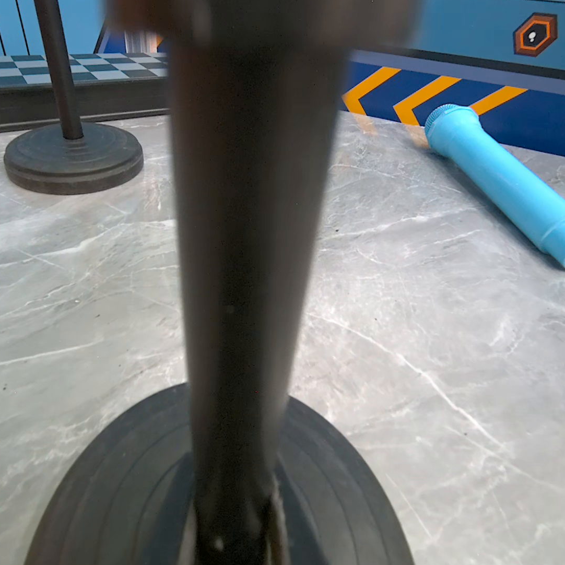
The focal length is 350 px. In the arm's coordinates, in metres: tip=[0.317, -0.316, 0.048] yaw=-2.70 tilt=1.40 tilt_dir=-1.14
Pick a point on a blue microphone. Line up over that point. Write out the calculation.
Blue microphone: at (502, 180)
Where the gripper would land: (224, 527)
Error right in the picture: about 0.230 m
Error up in the picture: about 0.234 m
Picture right, in the arm's axes = (cos(yaw), sin(yaw)) = (cos(-2.70), sin(-2.70)) = (-0.904, -0.427)
Picture up, in the arm's axes = (-sin(yaw), cos(yaw)) = (0.427, -0.904)
Move = error right * picture right + error up * picture up = 0.230 * (-0.904, -0.427) + 0.234 * (0.427, -0.904) = (-0.108, -0.310) m
New position = tip + move = (0.317, -0.316) + (-0.108, -0.310) = (0.209, -0.626) m
Length of the move = sqrt((-0.108)^2 + (-0.310)^2) = 0.328 m
Lined up before the move (within 0.02 m)? 0.328 >= 0.02, so no
